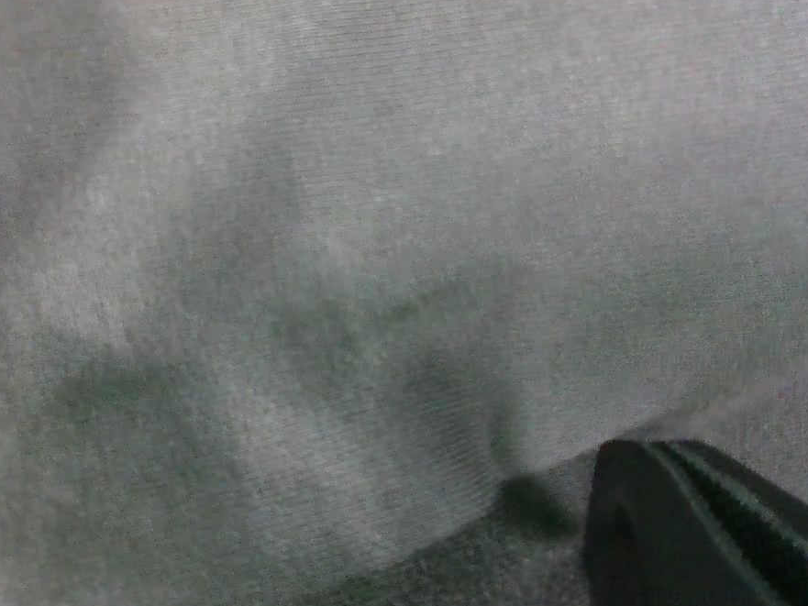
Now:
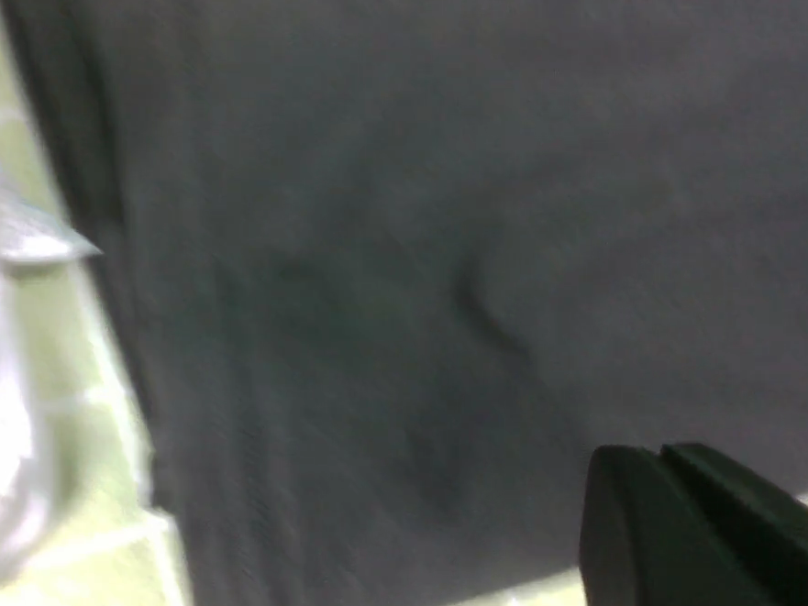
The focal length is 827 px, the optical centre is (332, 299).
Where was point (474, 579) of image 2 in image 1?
out of view
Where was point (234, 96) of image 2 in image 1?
out of view
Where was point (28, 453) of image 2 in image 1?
out of view
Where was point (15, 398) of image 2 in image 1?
out of view
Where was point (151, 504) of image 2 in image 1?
out of view
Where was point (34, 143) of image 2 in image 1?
out of view
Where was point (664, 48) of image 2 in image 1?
out of view
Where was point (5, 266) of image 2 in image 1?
out of view
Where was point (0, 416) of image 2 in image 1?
out of view
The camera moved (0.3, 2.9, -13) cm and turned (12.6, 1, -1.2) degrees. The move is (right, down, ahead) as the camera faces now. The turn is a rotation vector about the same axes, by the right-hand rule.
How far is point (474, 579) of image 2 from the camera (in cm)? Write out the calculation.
In image 1: out of view, so can't triangulate
Depth by eye ~ 23.9 cm
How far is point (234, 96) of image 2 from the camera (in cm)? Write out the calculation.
In image 1: out of view, so can't triangulate
Depth by eye ~ 22.9 cm
